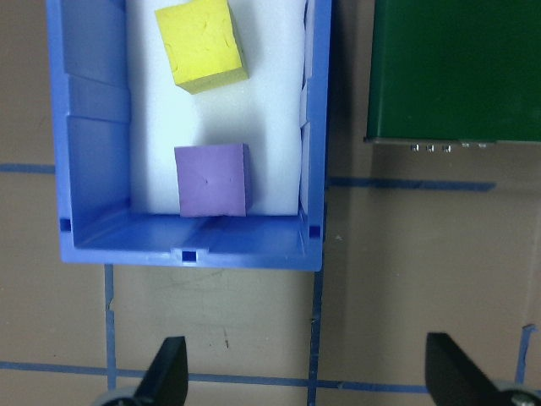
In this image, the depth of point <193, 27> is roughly 32.0 centimetres.
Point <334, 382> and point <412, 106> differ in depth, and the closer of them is point <412, 106>.
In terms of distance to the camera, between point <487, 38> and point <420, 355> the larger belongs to point <420, 355>.
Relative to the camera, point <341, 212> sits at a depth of 42.8 centimetres.
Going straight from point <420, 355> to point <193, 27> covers 41.8 centimetres.
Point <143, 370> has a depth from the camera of 47.2 centimetres.
